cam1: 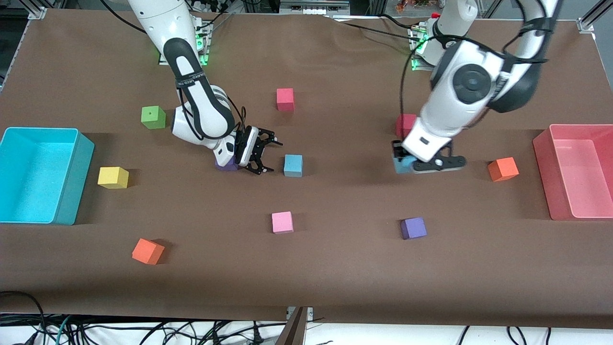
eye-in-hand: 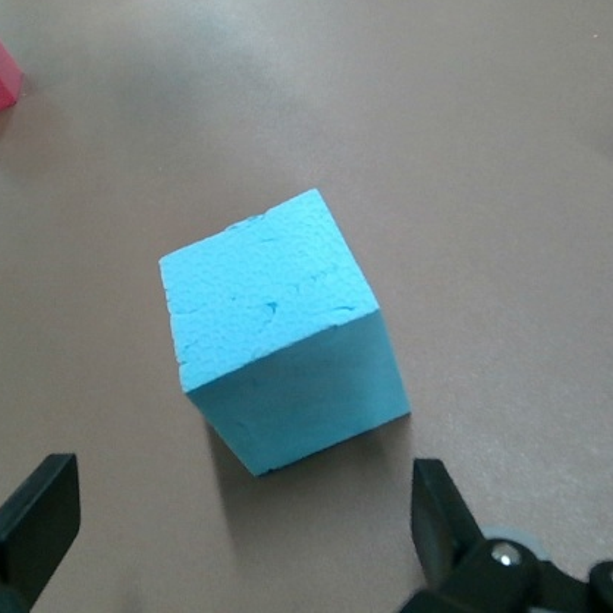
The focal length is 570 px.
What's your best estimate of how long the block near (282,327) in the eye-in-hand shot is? 84 millimetres.
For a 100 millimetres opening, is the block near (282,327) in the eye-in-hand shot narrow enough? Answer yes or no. Yes.
